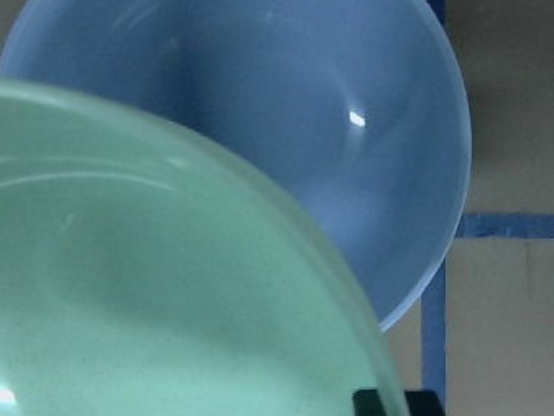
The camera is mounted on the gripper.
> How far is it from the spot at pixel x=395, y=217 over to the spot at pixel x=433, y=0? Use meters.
0.082
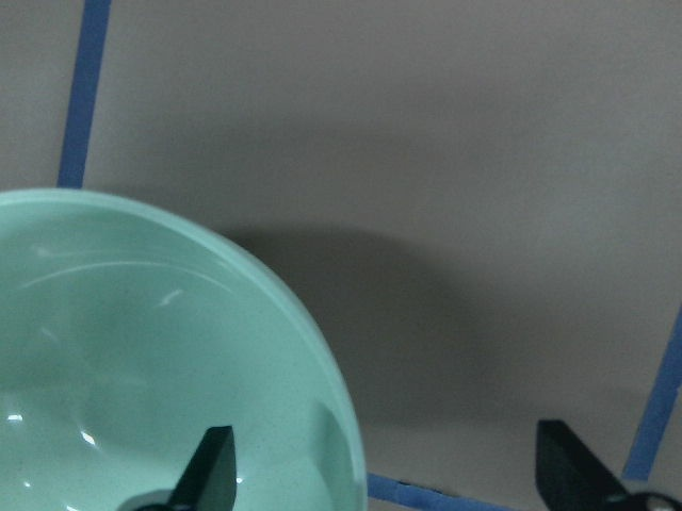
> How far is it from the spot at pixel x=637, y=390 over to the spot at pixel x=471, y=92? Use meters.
0.128
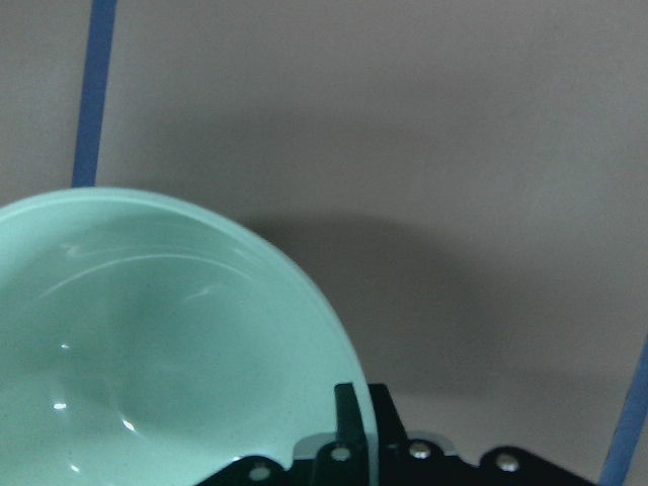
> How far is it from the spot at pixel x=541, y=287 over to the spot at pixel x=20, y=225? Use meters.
0.190
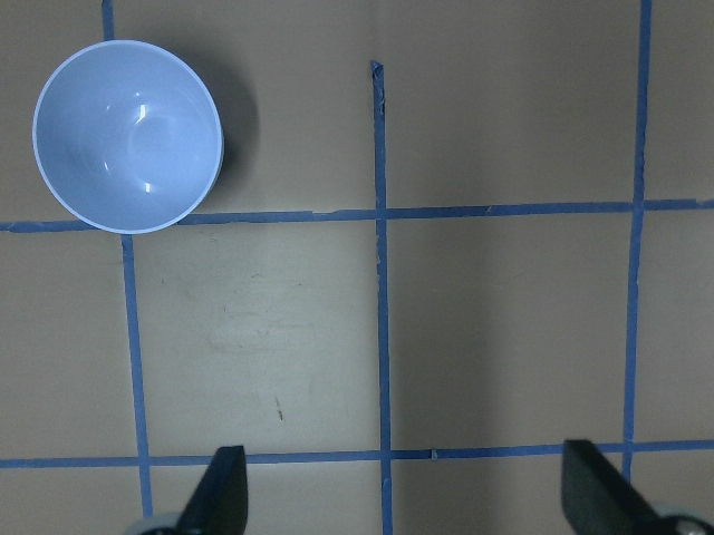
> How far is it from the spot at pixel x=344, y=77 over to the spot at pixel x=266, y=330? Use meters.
0.244
